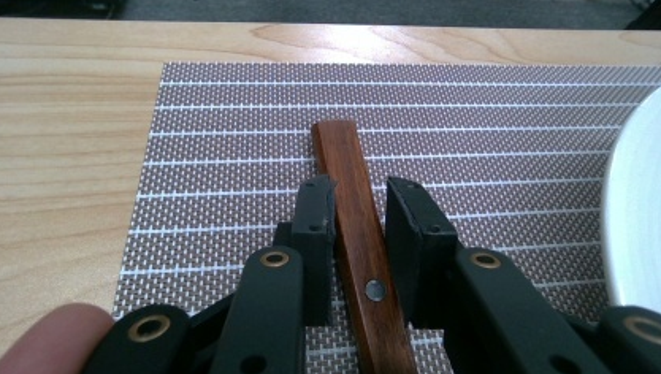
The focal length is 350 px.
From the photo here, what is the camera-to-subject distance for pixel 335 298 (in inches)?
3.57

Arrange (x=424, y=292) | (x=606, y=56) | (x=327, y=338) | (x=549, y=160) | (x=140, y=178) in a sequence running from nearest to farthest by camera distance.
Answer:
(x=424, y=292) < (x=327, y=338) < (x=140, y=178) < (x=549, y=160) < (x=606, y=56)

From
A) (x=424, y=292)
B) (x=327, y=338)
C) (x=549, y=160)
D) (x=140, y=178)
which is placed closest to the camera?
(x=424, y=292)

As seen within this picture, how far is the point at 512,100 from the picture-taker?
0.153 m

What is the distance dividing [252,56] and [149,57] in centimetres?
4.4

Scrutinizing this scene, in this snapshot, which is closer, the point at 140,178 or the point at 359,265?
the point at 359,265

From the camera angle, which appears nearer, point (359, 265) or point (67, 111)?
point (359, 265)

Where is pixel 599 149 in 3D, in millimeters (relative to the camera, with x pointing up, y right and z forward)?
(16, 112, 143)

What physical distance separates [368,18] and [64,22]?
48.71 inches

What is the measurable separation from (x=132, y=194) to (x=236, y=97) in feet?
0.178

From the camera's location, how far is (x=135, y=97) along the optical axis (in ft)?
0.444

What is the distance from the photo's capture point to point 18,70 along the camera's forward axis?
0.137 m

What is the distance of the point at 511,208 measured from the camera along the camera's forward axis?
12.4 centimetres

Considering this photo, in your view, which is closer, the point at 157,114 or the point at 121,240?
the point at 121,240

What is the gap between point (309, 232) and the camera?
0.233 feet

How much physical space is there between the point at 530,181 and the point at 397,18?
50.77 inches

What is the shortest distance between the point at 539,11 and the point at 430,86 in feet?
5.187

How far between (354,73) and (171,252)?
103 millimetres

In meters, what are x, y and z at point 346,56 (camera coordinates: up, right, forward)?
(0.060, 0.007, 0.158)

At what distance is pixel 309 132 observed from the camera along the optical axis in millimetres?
134

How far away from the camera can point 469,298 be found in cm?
6.1

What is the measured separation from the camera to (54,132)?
0.124m

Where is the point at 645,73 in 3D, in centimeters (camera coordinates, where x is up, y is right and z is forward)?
(5.6, 15.7, 17.1)
